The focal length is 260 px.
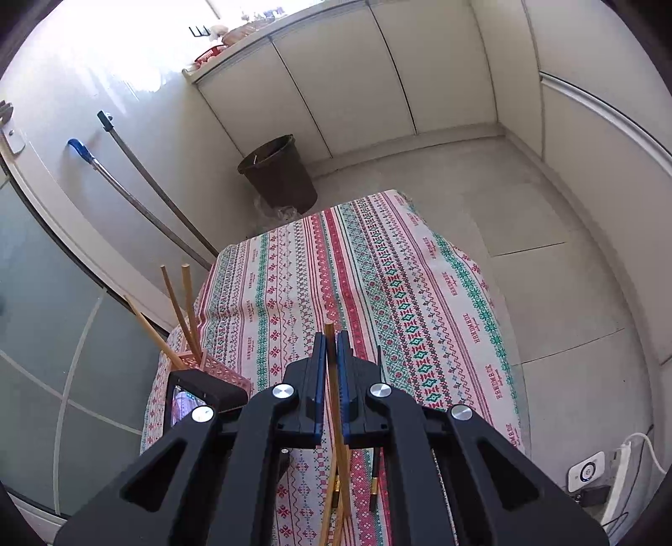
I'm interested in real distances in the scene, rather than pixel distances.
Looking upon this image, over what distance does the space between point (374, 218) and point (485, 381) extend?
0.32m

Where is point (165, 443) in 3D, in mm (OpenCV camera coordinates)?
(-45, 45, 49)

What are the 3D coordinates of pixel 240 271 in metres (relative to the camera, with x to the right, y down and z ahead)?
(-0.188, -0.013, 0.512)

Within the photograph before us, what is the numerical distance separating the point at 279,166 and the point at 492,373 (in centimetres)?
90.3

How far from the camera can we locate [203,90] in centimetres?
82.3

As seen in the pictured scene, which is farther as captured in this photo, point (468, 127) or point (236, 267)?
point (468, 127)

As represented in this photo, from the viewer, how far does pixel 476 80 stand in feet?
2.27

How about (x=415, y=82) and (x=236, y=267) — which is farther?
(x=415, y=82)

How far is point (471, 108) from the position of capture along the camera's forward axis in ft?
2.65

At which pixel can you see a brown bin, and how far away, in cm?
(279, 174), 90.1 cm

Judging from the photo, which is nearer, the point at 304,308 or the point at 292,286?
the point at 304,308

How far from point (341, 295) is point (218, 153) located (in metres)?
0.95

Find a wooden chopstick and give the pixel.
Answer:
(334,404)

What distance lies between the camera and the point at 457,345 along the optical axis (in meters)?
0.26

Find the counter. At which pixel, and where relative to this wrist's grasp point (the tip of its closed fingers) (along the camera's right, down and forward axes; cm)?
[378,273], offset (6.4, -4.2, 22.8)

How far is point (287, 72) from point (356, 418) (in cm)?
113.2

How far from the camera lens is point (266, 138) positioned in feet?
3.39

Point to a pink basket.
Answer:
(221, 368)

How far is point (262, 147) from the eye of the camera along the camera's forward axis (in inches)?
39.75

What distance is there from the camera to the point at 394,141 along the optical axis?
1.01 metres

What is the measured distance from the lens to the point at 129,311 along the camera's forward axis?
17.70 inches
